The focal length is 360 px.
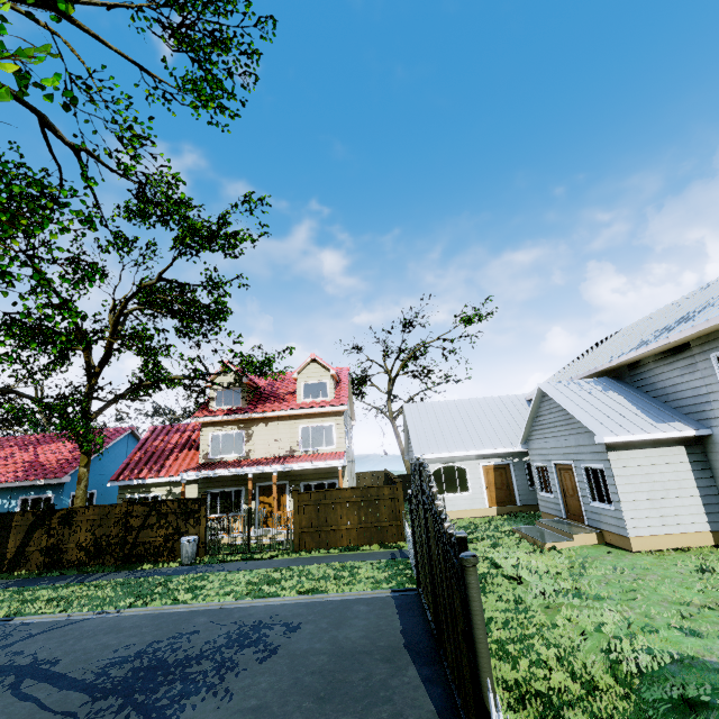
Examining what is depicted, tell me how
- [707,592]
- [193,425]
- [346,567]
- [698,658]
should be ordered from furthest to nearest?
[193,425] → [346,567] → [707,592] → [698,658]

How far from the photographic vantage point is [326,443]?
19.6m

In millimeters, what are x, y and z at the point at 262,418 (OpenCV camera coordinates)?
(-5432, 3297, 20094)

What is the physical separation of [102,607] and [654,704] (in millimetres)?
12752

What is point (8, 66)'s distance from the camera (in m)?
4.09

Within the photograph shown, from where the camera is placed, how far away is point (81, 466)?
17219mm

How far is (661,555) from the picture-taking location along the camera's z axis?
10.3 metres

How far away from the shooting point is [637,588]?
821 cm

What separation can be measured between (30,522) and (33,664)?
422 inches

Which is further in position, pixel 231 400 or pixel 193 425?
pixel 193 425

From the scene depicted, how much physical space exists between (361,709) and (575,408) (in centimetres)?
1146

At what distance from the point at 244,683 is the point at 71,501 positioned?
2069 cm

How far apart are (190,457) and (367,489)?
38.4 ft

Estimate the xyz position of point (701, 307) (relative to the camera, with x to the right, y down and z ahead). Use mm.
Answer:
(11746, -1794, 12344)

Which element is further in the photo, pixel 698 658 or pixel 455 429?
pixel 455 429

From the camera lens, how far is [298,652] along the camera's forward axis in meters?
7.06

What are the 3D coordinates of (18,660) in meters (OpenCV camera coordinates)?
(-7.28, 6.42, 7.68)

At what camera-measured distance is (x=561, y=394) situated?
14.0 meters

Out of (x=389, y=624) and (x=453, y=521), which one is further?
(x=453, y=521)

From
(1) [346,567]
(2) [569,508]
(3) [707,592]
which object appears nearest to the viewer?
(3) [707,592]

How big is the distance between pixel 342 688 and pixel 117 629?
657cm

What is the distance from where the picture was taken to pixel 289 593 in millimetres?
10180

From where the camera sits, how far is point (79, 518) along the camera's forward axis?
601 inches
